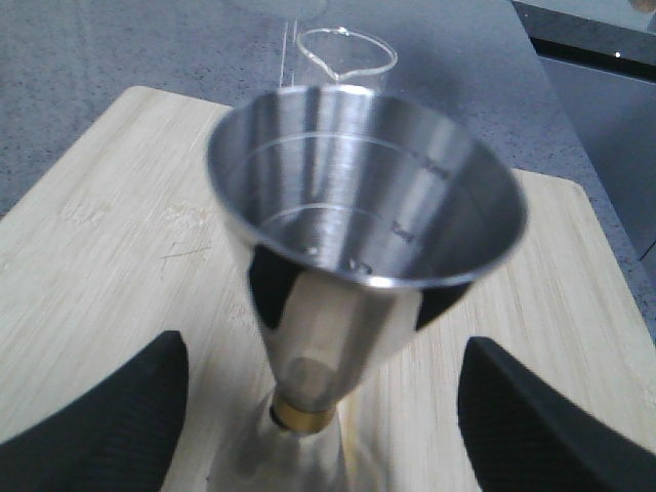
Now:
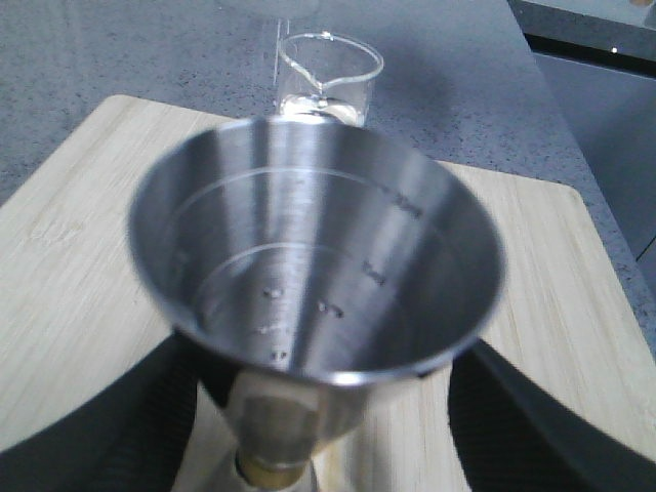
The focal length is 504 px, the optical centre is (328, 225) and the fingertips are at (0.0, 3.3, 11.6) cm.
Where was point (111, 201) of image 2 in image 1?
[135, 185]
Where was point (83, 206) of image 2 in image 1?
[109, 189]
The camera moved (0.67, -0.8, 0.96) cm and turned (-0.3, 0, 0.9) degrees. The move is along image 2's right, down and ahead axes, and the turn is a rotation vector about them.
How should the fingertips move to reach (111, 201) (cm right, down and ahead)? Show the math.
In image 1: (135, 185)
Lens distortion: small
Without the rotation = (135, 185) rotated by (0.3, 0, -0.9) degrees = (134, 185)
Parallax in x = 134 - 111 = 23 px
Pixels from centre = 134 - 328 = -194 px
Depth = (focal length × move right - pixels from centre × move ahead) / parallax = (504 × 0.67 - (-194) × 0.96) / 23 = (337.68 - (-186.24)) / 23 = 523.92 / 23 = 22.8 cm
Right of the camera = (x - centre x) × depth / focal length = (111 - 328) × 22.8 / 504 = -9.8 cm
Down from the camera = (y - centre y) × depth / focal length = (201 - 225) × 22.8 / 504 = -1.1 cm
From the fingertips = (right, down, depth) - fingertips = (-9.8, -1.1, 22.8) - (0.0, 3.3, 11.6) = (-9.8, -4.4, 11.2) cm
Between the fingers? no
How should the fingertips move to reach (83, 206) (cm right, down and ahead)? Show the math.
In image 1: (109, 189)
Lens distortion: small
Without the rotation = (109, 189) rotated by (0.3, 0, -0.9) degrees = (108, 190)
Parallax in x = 108 - 83 = 25 px
Pixels from centre = 108 - 328 = -220 px
Depth = (focal length × move right - pixels from centre × move ahead) / parallax = (504 × 0.67 - (-220) × 0.96) / 25 = (337.68 - (-211.2)) / 25 = 548.88 / 25 = 22.0 cm
Right of the camera = (x - centre x) × depth / focal length = (83 - 328) × 22.0 / 504 = -10.7 cm
Down from the camera = (y - centre y) × depth / focal length = (206 - 225) × 22.0 / 504 = -0.8 cm
From the fingertips = (right, down, depth) - fingertips = (-10.7, -0.8, 22.0) - (0.0, 3.3, 11.6) = (-10.7, -4.1, 10.4) cm
Between the fingers? no
